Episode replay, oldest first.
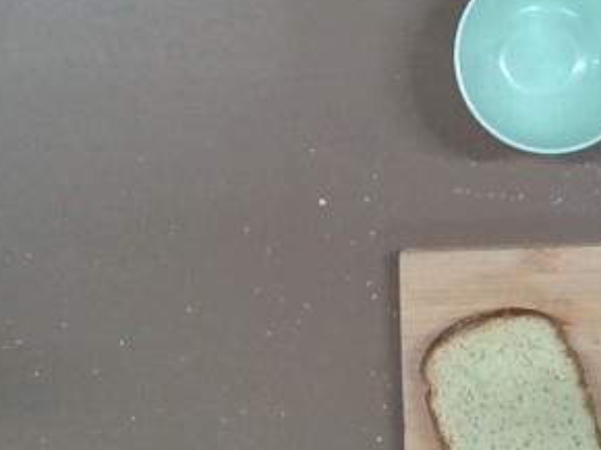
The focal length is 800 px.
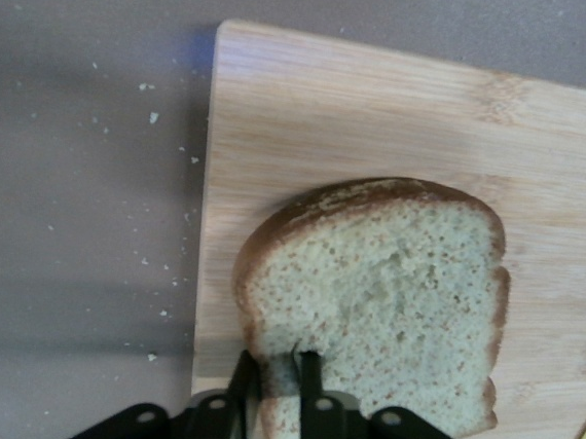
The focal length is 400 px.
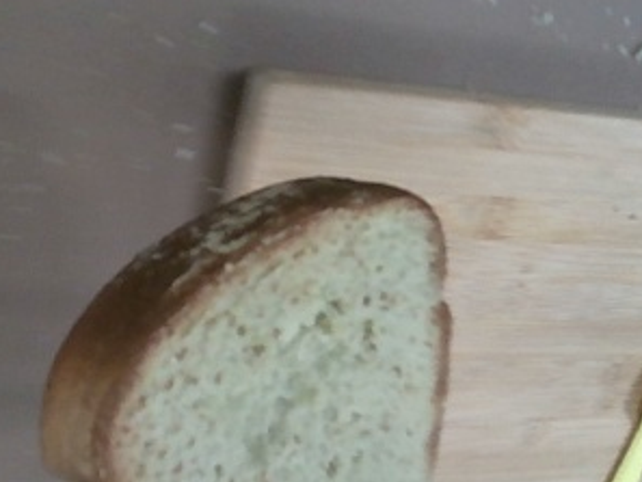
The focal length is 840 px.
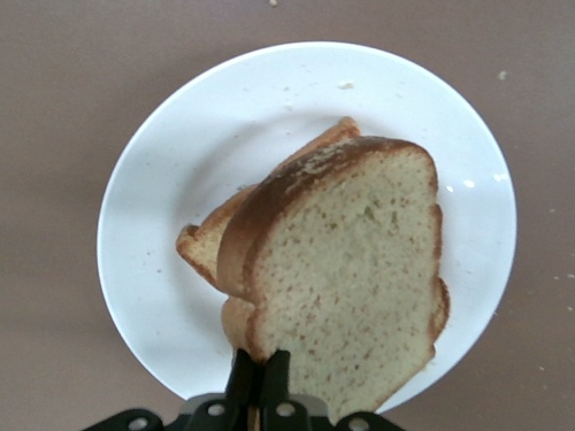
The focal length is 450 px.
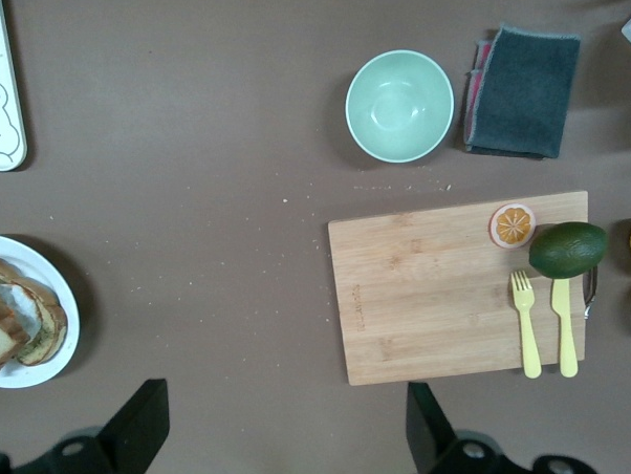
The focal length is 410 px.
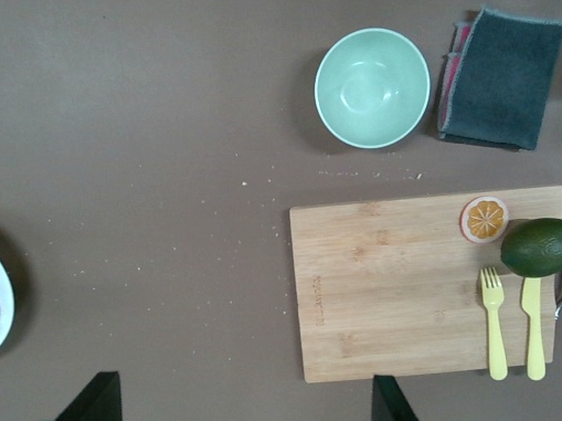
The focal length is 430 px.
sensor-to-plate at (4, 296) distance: 52.4 centimeters.
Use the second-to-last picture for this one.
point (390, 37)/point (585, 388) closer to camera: Point (390, 37).
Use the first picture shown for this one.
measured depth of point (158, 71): 55.7 centimeters.
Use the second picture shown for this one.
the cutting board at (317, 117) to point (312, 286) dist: 5.7 centimeters.
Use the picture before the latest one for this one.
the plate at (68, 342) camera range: 55.5 centimeters.
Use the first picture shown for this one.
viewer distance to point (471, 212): 54.3 centimeters.
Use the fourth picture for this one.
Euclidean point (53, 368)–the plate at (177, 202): 14.5 centimeters.
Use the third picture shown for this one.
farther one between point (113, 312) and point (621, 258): Point (621, 258).
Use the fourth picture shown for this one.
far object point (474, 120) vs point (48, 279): Point (48, 279).
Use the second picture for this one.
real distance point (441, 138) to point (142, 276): 12.6 centimeters.
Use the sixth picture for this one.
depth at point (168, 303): 55.5 centimeters.
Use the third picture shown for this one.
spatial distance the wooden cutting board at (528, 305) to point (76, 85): 21.5 centimeters.
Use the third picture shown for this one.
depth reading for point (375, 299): 17.3 centimeters.
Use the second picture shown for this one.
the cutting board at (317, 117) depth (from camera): 13.2 centimeters.
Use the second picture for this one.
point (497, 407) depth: 21.4 centimeters.
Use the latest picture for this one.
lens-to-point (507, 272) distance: 52.5 centimeters.
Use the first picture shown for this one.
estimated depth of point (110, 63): 56.1 centimeters.
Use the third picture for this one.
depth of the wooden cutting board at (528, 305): 38.1 centimeters.
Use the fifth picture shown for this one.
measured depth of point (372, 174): 52.1 centimeters.
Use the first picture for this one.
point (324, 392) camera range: 57.6 centimeters.
